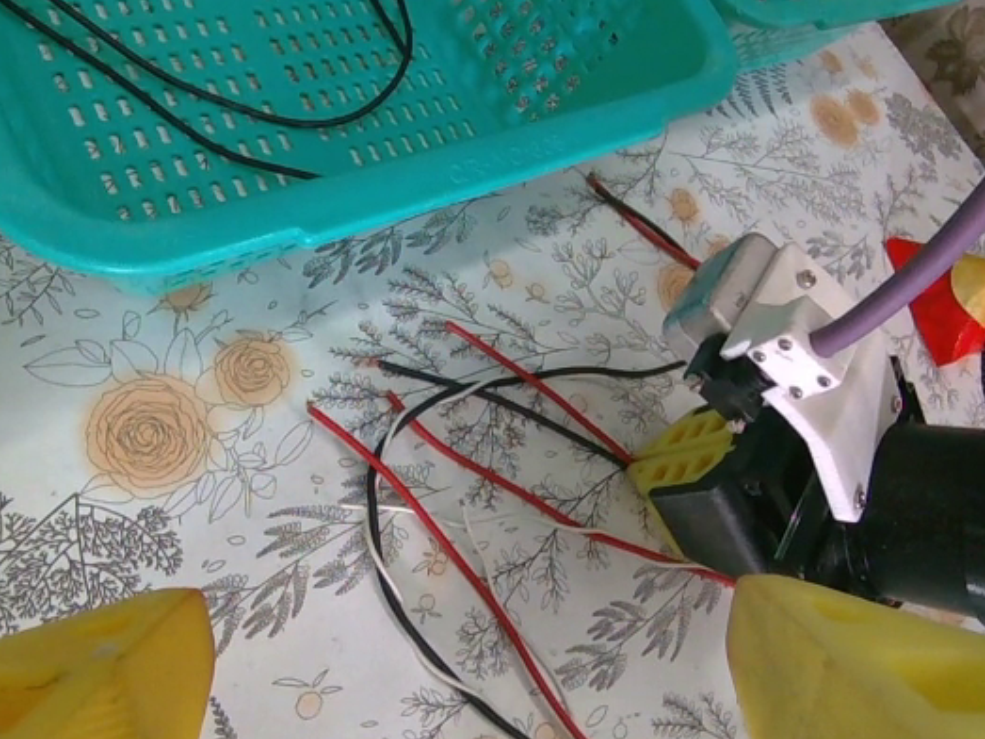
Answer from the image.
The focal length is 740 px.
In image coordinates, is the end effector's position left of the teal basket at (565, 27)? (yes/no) Yes
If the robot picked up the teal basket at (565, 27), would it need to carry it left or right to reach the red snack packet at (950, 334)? Right
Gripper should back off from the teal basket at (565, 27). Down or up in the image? Down
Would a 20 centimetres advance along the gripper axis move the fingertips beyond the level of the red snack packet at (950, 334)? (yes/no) No
